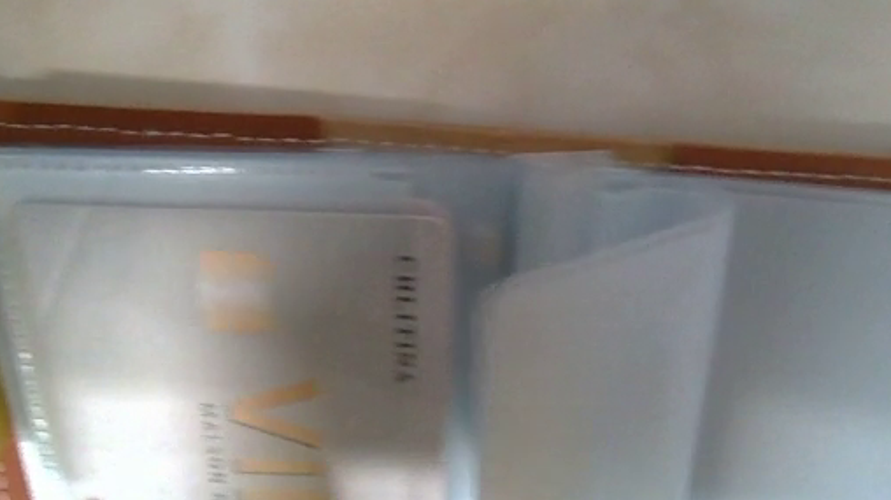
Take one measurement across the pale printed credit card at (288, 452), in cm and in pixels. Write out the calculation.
Physical span ~ 6.2 cm
Endpoints: (22, 446), (441, 457)
Apparent span = sqrt((441 - 22)**2 + (457 - 446)**2) = 419 px
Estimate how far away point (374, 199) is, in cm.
8.2
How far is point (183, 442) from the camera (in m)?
0.097
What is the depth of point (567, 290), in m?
0.084
